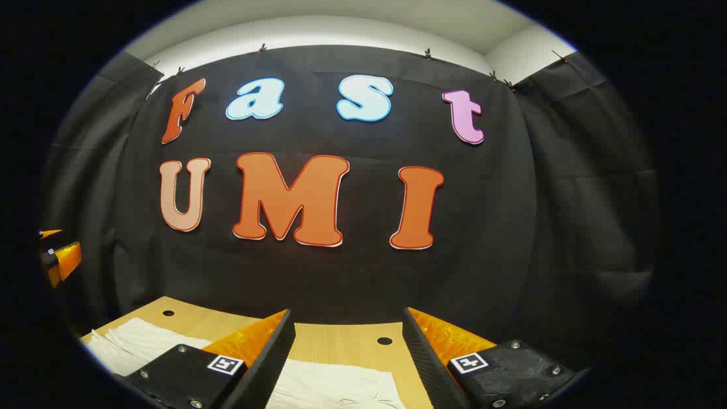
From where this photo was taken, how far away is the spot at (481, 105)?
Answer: Approximately 76.8 cm.
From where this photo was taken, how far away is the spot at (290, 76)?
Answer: Approximately 61.5 cm.
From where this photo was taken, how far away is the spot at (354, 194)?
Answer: Approximately 66.0 cm.
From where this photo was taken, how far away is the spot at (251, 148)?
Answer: Approximately 60.0 cm.
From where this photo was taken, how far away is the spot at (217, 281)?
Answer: Approximately 58.0 cm.
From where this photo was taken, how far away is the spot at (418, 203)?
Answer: Approximately 70.0 cm.
